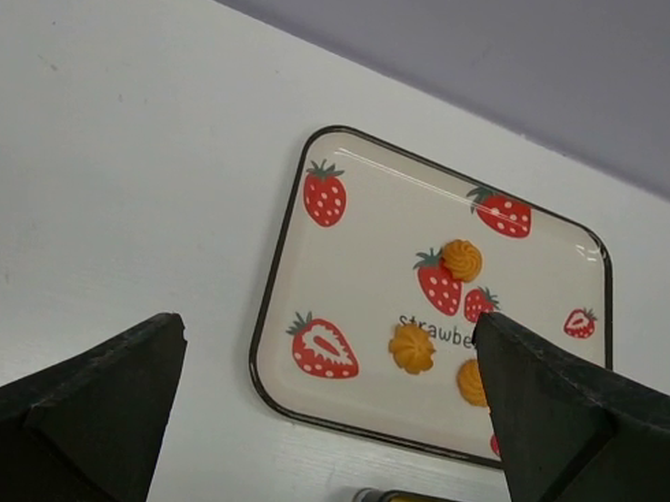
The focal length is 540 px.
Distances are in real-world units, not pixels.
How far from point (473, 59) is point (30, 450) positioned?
0.526 metres

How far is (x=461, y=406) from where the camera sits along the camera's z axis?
45.8 cm

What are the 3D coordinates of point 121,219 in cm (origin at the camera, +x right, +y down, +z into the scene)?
(-16.3, -2.4, 41.1)

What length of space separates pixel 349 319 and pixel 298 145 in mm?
164

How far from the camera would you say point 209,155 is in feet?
1.492

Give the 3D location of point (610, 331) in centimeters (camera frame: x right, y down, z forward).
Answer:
(28.1, 8.2, 53.3)

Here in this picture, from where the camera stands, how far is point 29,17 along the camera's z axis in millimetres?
442

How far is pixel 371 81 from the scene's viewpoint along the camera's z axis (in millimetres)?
544

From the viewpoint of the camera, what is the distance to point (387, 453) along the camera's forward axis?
0.422m

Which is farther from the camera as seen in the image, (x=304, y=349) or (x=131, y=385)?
(x=304, y=349)

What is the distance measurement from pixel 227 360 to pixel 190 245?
94mm

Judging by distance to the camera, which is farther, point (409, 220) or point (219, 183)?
point (409, 220)

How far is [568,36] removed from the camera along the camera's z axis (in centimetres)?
47.8

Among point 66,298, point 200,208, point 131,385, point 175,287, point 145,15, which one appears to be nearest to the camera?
point 131,385

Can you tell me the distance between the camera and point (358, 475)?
1.340 ft

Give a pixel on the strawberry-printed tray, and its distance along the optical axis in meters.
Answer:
(319, 270), 0.452 meters

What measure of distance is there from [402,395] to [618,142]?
1.260 ft

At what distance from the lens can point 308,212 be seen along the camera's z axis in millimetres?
466
